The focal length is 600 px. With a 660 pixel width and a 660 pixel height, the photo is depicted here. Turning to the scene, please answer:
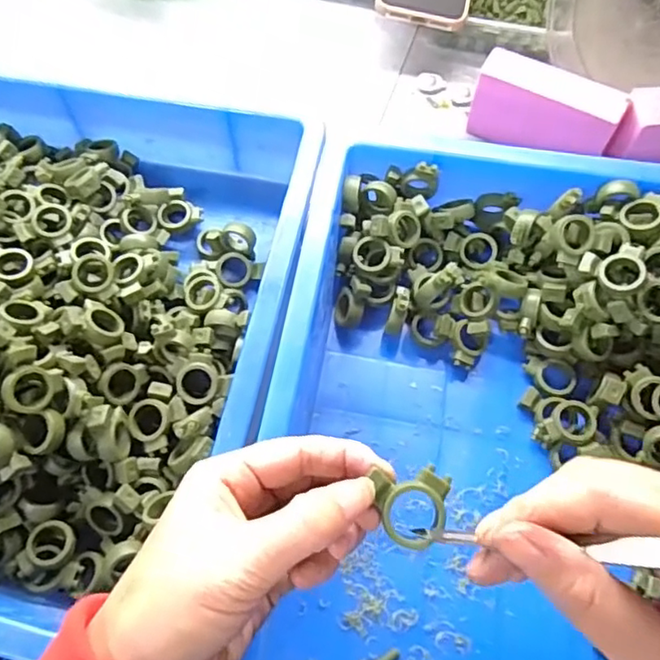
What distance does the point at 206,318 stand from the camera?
16.15 inches

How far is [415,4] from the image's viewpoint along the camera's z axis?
50.7 centimetres

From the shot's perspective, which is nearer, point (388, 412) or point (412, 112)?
point (388, 412)

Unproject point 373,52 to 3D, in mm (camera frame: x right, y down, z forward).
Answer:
(42, -271, 571)

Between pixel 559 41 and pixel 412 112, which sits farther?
pixel 412 112

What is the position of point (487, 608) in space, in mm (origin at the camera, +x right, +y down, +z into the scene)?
(92, 164, 369)

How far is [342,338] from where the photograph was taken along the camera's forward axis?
17.38 inches

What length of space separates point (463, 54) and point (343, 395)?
0.35m

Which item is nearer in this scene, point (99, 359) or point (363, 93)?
point (99, 359)

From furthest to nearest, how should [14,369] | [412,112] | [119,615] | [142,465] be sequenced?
[412,112]
[142,465]
[14,369]
[119,615]

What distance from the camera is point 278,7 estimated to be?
23.42 inches

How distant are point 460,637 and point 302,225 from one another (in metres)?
0.27

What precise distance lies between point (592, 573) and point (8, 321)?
0.32 meters

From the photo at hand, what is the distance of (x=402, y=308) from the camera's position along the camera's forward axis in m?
0.42

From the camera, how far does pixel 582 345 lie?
0.40 meters

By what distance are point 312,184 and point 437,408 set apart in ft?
0.58

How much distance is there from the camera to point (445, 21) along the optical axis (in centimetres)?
49.6

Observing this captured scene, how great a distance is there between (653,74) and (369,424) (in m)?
0.38

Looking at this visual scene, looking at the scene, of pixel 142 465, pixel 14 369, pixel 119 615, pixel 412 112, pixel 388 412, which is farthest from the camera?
pixel 412 112

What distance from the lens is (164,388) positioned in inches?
15.50

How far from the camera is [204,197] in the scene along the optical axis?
1.634 feet

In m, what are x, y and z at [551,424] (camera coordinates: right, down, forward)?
(0.141, 0.060, 0.394)

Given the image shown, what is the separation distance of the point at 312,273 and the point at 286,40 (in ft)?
1.05
